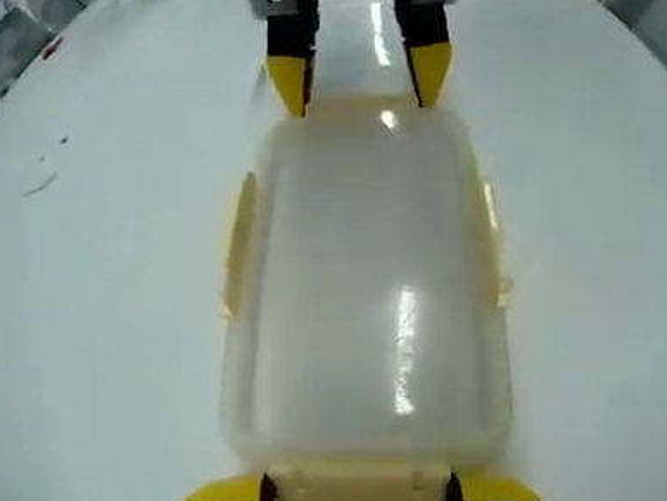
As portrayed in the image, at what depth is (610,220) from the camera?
0.488ft

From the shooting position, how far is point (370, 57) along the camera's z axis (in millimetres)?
241

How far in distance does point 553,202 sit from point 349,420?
141mm

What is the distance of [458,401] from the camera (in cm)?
12.4

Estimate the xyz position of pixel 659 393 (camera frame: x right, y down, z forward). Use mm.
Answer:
(144, 57, 104)

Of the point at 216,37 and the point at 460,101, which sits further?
the point at 216,37

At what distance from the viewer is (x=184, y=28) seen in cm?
36.0

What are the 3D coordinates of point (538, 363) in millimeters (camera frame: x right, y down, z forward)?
(82, 43, 125)

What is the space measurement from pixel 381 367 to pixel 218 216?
115 mm

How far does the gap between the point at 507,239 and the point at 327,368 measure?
98mm

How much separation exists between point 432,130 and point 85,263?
22.6 centimetres

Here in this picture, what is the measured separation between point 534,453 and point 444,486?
1.62 inches

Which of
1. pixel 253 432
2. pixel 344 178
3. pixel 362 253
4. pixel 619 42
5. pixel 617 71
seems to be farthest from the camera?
pixel 619 42

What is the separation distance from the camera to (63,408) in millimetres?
154

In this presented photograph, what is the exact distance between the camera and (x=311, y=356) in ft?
0.47

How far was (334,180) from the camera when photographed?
0.609 feet

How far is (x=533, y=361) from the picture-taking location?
0.13 meters

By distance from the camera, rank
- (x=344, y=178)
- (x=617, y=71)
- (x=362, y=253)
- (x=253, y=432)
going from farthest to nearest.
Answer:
(x=617, y=71), (x=344, y=178), (x=362, y=253), (x=253, y=432)

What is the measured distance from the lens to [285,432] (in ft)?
0.43

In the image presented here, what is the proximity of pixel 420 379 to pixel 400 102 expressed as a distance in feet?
0.52

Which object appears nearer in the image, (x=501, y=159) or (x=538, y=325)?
(x=538, y=325)

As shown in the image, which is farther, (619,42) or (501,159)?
(619,42)

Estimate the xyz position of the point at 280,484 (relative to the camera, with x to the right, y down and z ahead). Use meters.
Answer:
(-0.020, 0.079, 0.107)
